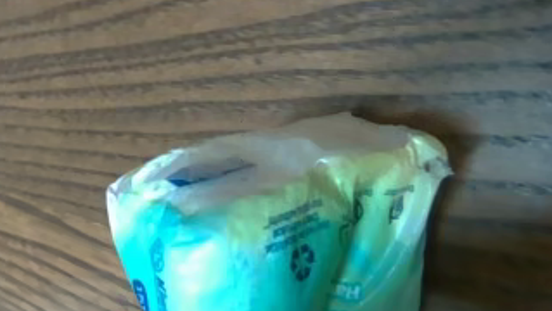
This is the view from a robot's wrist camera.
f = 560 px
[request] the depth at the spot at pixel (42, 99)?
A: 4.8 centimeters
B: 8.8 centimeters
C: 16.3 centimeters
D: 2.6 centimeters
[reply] C
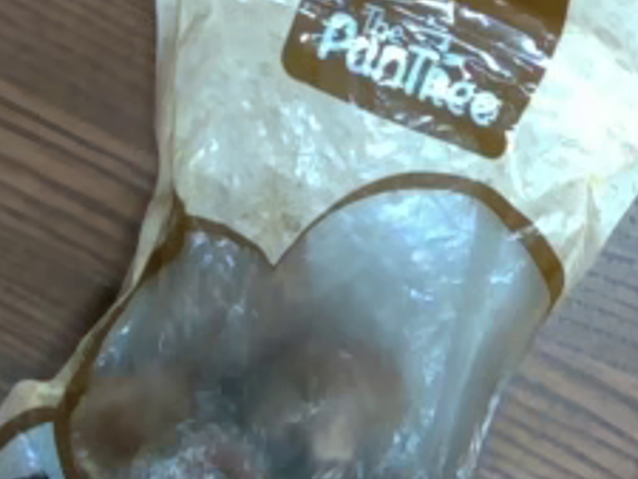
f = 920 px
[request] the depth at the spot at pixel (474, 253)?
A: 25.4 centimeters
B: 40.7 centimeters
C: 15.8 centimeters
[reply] A
